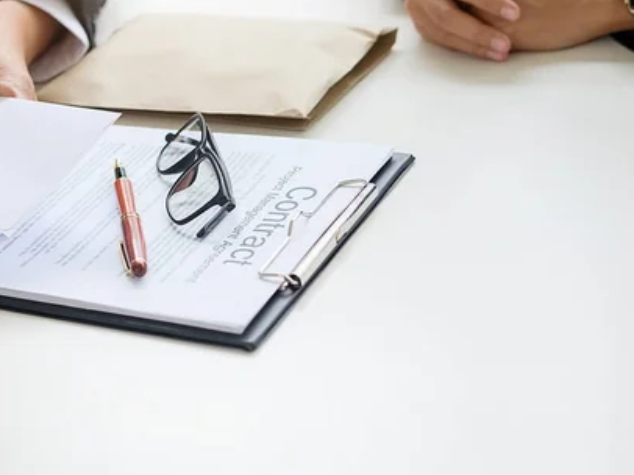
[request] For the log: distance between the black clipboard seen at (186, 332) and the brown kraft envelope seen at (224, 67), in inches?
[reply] Approximately 10.9in.
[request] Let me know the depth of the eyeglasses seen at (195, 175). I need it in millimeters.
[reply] Approximately 937mm.
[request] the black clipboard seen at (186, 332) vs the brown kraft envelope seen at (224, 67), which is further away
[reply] The brown kraft envelope.
